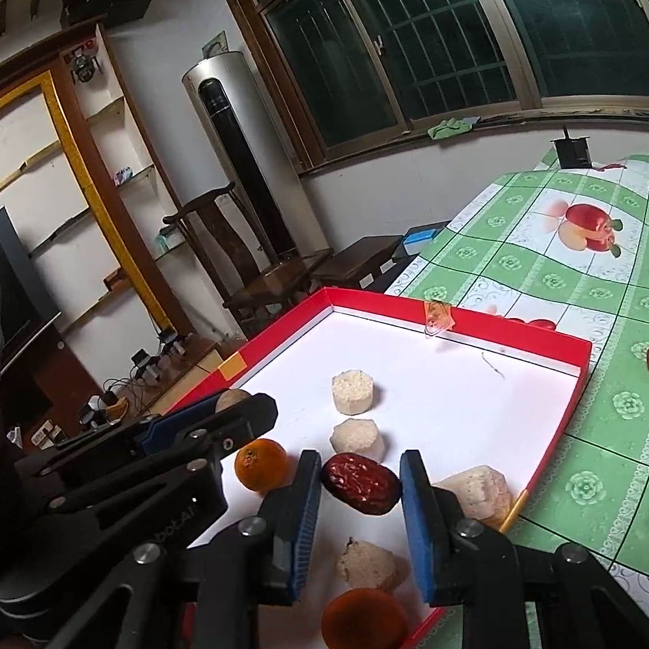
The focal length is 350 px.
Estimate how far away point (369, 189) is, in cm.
163.5
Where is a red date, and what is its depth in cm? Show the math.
Position in the image: (360, 482)
Edges: (325, 463), (396, 502)
Size in pixels = √((396 − 325)² + (502 − 463)²) = 81 px
True size ≈ 2.6 cm
Depth = focal length × true size ÷ size in pixels = 350 × 2.6 ÷ 81 = 11.2 cm
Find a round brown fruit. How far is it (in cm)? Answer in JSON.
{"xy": [363, 625], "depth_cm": 10.3}
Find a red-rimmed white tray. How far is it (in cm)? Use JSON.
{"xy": [490, 392], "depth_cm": 21.1}
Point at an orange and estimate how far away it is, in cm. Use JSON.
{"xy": [261, 465], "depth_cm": 19.1}
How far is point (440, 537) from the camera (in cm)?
7.4
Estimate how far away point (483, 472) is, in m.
0.140
